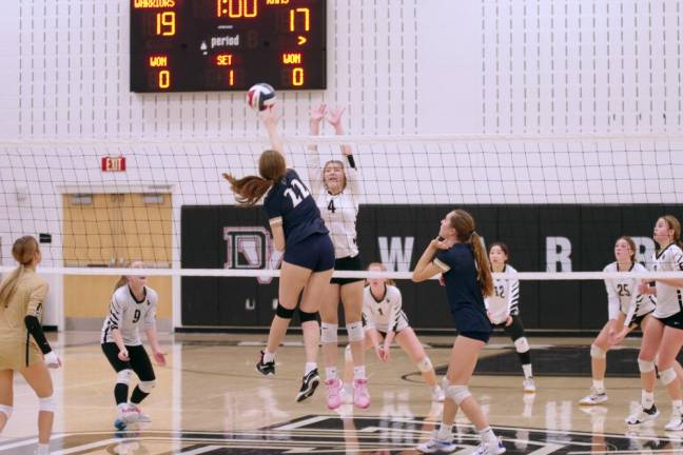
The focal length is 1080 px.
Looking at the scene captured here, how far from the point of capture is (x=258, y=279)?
20.2 m

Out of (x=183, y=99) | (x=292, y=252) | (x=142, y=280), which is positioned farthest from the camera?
(x=183, y=99)

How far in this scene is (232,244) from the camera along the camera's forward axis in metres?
20.1

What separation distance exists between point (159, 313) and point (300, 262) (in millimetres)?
13281

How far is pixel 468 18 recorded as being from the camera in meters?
19.2

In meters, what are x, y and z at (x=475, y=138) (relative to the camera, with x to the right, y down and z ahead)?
(1.22, -0.81, 9.80)

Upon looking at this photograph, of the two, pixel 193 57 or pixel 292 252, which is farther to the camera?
pixel 193 57

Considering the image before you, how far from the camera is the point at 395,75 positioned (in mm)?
19547

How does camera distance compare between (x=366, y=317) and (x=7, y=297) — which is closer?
(x=7, y=297)

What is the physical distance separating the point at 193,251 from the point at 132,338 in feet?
32.8

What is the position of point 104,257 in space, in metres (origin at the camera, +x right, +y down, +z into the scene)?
(-4.41, 0.56, 20.20)

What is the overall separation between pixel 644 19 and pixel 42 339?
1379 centimetres

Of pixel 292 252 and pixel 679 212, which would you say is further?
pixel 679 212

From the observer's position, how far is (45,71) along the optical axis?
67.9 feet

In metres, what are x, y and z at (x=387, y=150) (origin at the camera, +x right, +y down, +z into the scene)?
(0.81, -1.37, 19.22)

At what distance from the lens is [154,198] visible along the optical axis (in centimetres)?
2062

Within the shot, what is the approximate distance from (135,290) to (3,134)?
11652mm

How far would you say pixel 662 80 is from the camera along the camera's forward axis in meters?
18.7

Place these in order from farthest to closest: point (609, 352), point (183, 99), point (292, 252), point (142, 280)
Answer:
point (183, 99) > point (609, 352) > point (142, 280) > point (292, 252)

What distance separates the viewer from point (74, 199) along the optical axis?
20750mm

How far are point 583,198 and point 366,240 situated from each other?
12.9 ft

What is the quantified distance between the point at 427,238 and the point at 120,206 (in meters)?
5.92

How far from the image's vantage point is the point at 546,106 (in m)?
19.0
